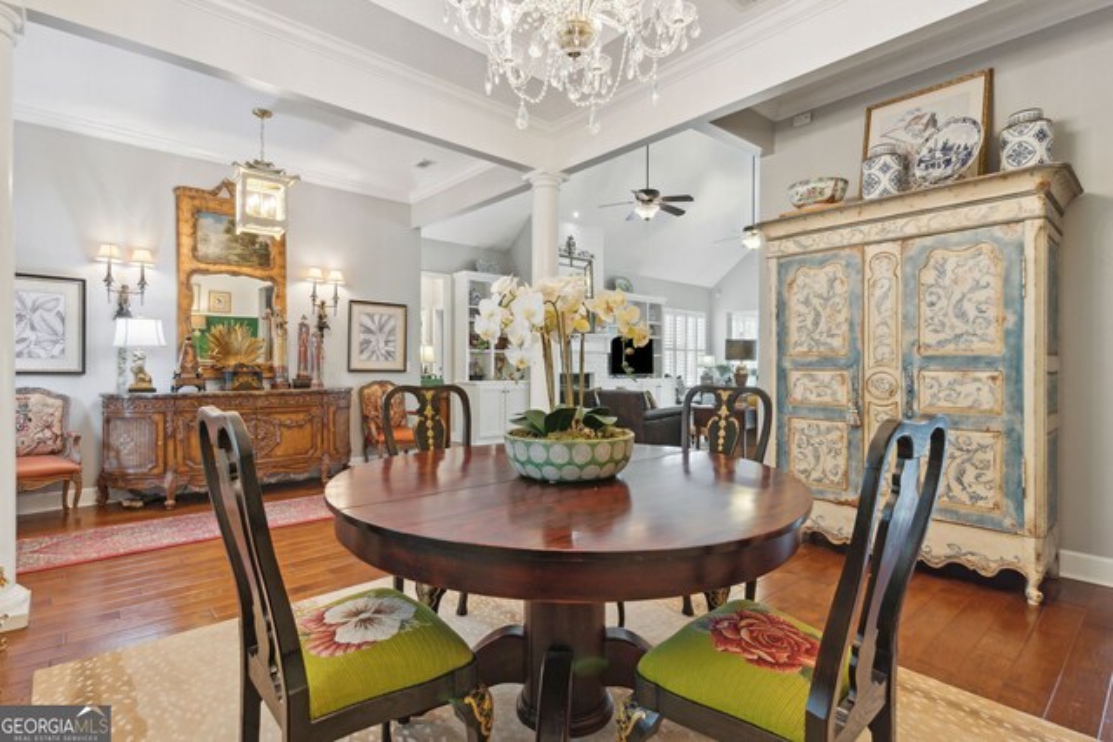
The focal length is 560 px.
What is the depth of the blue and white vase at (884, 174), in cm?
310.5
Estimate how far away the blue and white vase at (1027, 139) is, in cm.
269.5
